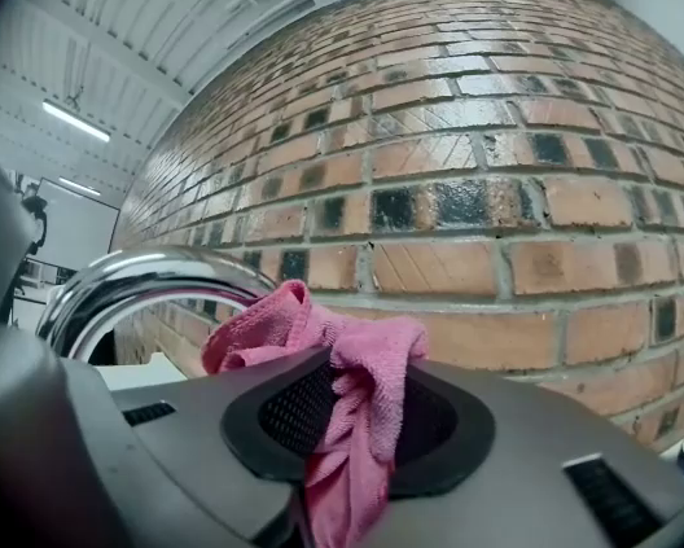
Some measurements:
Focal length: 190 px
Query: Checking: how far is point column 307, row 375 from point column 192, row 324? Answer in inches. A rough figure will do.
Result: ~15 inches
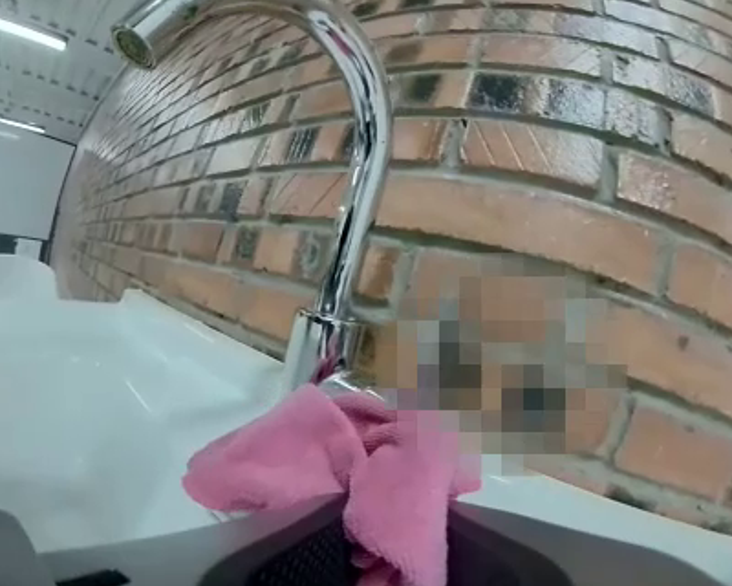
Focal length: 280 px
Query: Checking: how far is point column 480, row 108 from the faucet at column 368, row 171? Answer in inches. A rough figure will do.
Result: ~6 inches
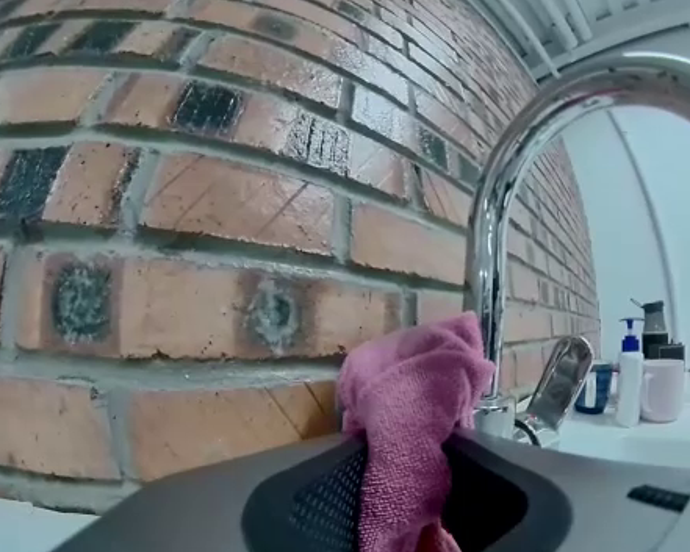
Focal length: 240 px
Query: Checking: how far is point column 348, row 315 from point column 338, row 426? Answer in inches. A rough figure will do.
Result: ~3 inches
